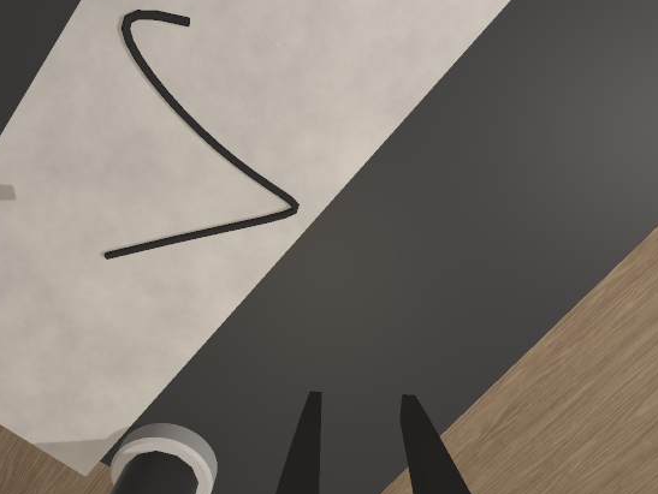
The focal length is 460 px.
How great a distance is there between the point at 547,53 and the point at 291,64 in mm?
165

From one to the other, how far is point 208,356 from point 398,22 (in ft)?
0.93

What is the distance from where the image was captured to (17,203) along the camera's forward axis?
329mm

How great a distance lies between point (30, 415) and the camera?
391mm

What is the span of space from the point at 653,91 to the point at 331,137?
0.697ft

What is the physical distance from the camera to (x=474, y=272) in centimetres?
34.7

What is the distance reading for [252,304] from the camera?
35.6 centimetres

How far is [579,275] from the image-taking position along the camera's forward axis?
0.35m

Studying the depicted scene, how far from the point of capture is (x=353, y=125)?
1.023ft

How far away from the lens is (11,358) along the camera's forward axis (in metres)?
0.37

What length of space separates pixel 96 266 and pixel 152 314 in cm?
5.6

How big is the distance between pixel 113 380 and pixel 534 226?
358 mm

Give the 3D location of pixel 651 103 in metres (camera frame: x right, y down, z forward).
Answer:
(0.212, -0.094, 0.308)

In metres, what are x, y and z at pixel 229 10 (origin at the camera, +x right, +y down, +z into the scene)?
(-0.064, -0.151, 0.289)

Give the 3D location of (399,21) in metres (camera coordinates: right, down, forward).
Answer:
(0.045, -0.143, 0.291)

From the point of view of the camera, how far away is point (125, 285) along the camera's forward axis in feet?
1.15

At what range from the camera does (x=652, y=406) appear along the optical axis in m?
1.34
